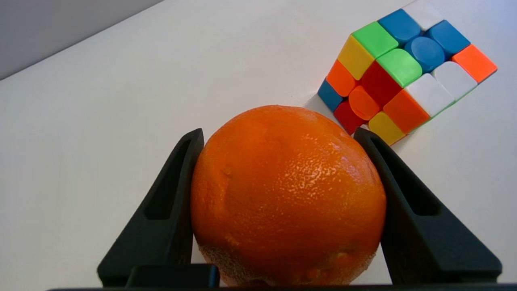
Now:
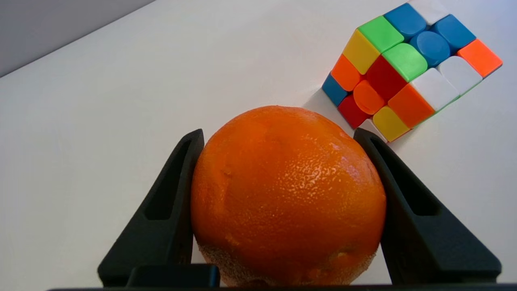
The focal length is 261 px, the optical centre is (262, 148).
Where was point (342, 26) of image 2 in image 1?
[337, 31]
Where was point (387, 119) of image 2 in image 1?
[383, 125]
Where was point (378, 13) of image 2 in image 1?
[373, 17]
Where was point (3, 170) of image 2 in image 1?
out of view
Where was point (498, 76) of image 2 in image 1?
[494, 80]
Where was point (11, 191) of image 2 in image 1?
out of view
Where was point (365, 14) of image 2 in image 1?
[360, 19]
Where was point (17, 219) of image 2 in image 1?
out of view
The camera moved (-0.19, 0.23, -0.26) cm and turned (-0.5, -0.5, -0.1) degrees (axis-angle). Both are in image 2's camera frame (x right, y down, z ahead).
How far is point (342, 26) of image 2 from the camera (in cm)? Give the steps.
Match in image 1: (337, 31)
Lens distortion: small
With the camera's turn undone = (337, 31) rotated by (0.5, 0.5, 0.1) degrees = (340, 28)
Disparity in x = 340 - 342 = -2 px, too small to triangulate
Depth by eye ≈ 20.5 cm
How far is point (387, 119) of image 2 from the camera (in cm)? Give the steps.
Match in image 1: (383, 125)
Lens distortion: small
With the camera's turn undone = (383, 125) rotated by (0.5, 0.5, 0.1) degrees = (386, 123)
Disparity in y = 123 - 119 = 4 px, too small to triangulate
Depth by eye ≈ 14.4 cm
